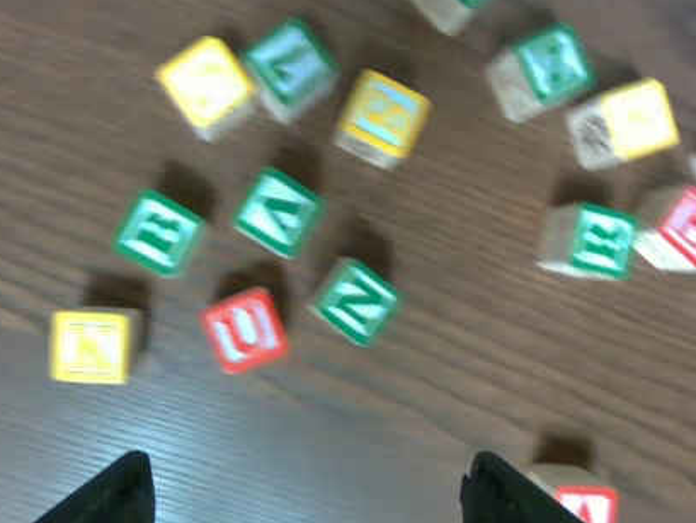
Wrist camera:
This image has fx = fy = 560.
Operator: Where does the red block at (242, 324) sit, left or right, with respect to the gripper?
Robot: left
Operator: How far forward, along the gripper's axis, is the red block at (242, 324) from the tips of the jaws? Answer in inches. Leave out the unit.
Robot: 5.5
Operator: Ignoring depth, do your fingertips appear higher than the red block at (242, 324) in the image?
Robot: no
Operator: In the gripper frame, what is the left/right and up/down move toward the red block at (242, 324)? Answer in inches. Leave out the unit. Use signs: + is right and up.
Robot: (-1.1, -1.9)
